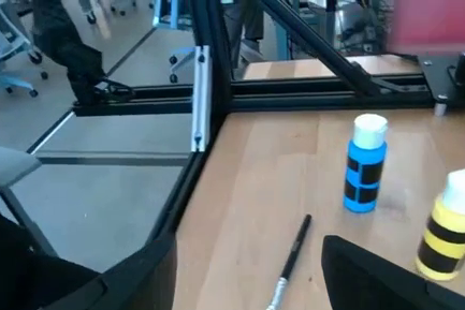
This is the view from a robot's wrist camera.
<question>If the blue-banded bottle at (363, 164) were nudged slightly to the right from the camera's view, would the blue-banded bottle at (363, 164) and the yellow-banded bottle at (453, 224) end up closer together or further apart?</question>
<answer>closer together</answer>
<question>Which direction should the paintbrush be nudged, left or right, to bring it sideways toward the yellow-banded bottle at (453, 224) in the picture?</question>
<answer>right</answer>
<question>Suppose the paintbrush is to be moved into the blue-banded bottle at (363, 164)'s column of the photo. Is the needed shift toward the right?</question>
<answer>yes</answer>
